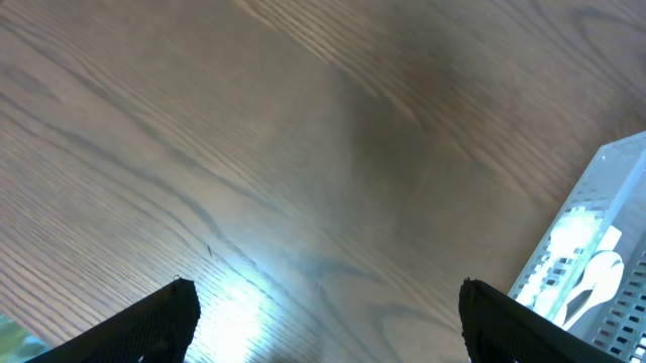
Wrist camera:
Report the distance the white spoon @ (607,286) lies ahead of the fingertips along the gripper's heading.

~21.3 cm

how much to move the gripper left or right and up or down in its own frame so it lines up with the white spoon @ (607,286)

right by 32.6 cm, then down by 20.2 cm

